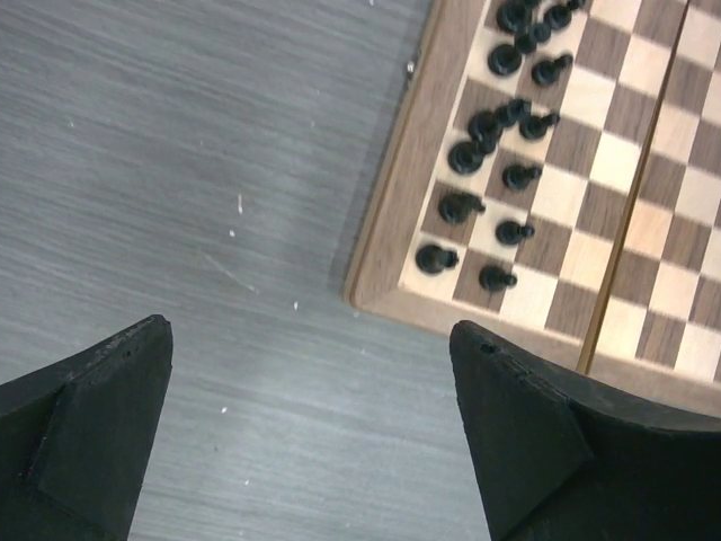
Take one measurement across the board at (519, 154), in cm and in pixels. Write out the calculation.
Physical span ≈ 14.7 cm
Edge pixels: (397, 120), (631, 186)
Span in the image = √((631 - 397)² + (186 - 120)²) = 243 px
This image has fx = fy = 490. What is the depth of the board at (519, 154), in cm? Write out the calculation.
Depth = focal length × physical span / span in the image = 490 × 14.7 / 243 = 29.6 cm
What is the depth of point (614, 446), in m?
0.07
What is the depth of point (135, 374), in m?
0.12
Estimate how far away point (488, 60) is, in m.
0.27
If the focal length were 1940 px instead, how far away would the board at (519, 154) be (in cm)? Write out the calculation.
Depth = focal length × physical span / span in the image = 1940 × 14.7 / 243 = 117.4 cm
